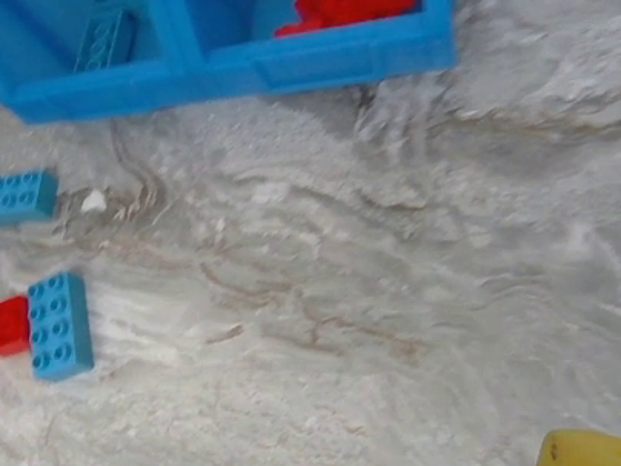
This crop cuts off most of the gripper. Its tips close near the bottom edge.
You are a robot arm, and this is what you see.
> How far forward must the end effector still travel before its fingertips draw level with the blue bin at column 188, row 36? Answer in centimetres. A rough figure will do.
30 centimetres.
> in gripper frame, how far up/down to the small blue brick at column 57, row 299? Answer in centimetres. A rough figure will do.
12 centimetres down.
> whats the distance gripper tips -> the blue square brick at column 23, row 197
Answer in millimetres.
374 millimetres.
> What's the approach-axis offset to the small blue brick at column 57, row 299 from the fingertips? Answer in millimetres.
257 millimetres.
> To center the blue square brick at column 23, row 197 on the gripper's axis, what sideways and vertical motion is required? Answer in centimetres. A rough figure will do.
15 centimetres to the left and 8 centimetres down.
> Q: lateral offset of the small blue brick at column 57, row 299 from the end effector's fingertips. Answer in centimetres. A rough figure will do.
11 centimetres to the left.
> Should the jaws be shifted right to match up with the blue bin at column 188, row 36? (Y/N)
N.
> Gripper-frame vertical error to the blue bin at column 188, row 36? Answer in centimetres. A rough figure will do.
3 centimetres up.
